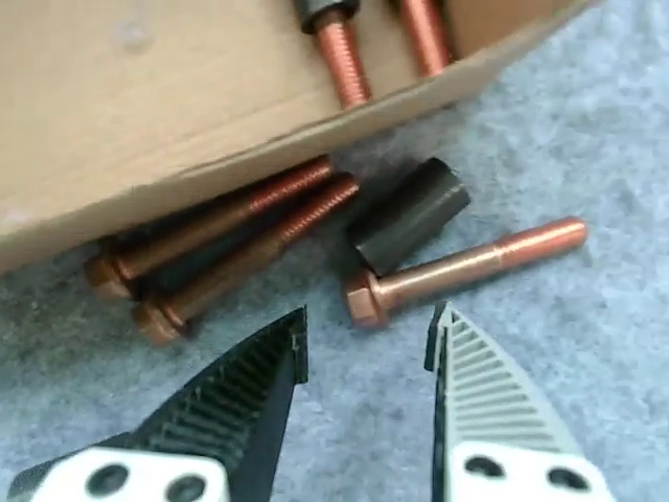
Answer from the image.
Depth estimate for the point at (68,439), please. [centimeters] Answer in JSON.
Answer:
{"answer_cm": 14.5}
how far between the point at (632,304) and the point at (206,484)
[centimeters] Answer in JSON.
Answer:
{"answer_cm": 13.4}
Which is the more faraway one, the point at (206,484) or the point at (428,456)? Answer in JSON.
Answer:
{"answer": "point at (428,456)"}
